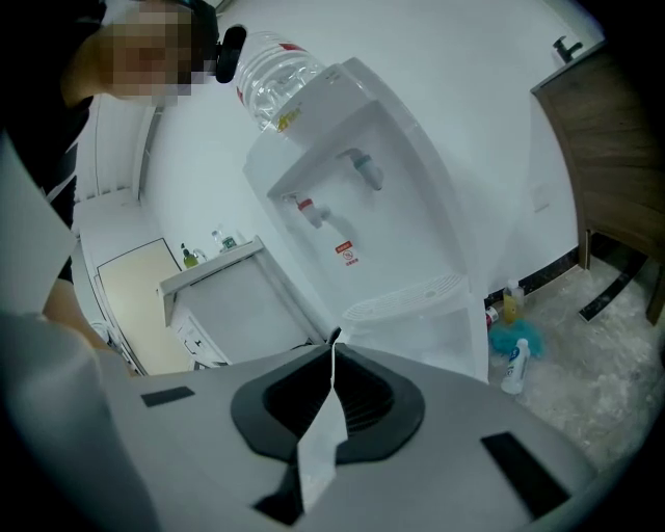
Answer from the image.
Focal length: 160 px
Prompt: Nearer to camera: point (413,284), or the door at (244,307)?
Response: point (413,284)

